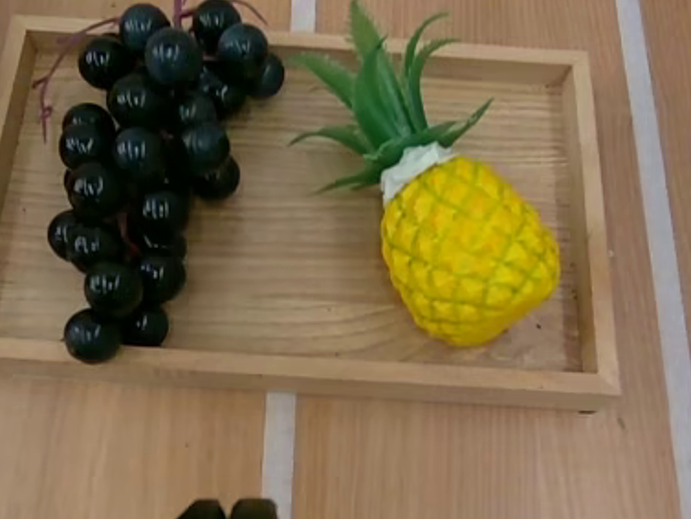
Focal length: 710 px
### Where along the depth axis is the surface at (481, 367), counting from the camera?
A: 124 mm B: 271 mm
B

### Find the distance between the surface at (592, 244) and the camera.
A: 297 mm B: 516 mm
A

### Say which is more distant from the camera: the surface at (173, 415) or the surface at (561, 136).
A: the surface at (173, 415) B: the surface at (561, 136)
B

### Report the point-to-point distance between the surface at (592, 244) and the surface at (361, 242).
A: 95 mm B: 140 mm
A

